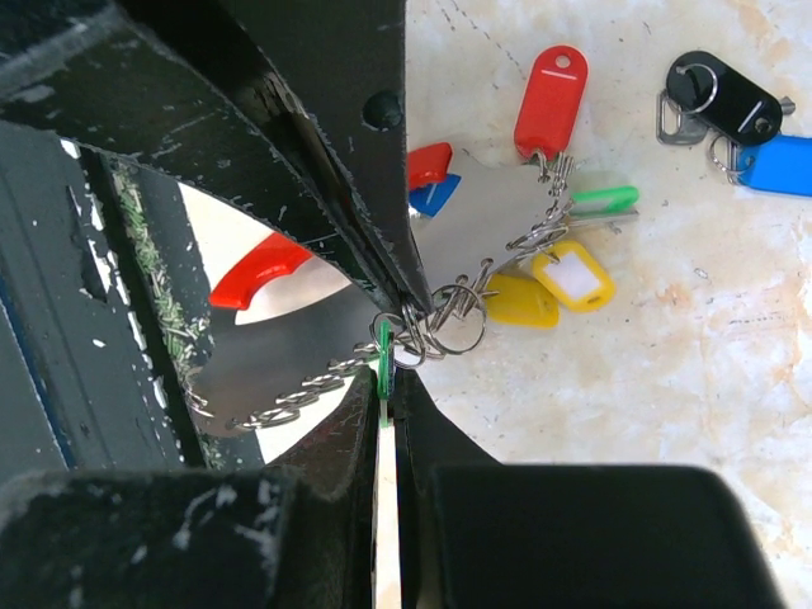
From the camera's perspective, is 'to the right of the tiny green plastic-headed key at pixel (610, 199)' a wrong description of where the black tag at pixel (742, 111) is?
(A) no
(B) yes
A
To list the black tag at pixel (742, 111) ahead of the tiny green plastic-headed key at pixel (610, 199) when naming things across the image from one edge to the other, which edge, left or right, do you begin at?
(A) right
(B) left
A
Compared with the black tag at pixel (742, 111), does the yellow key at pixel (576, 279) have more room between it and the photo's top edge?
(A) no
(B) yes
B
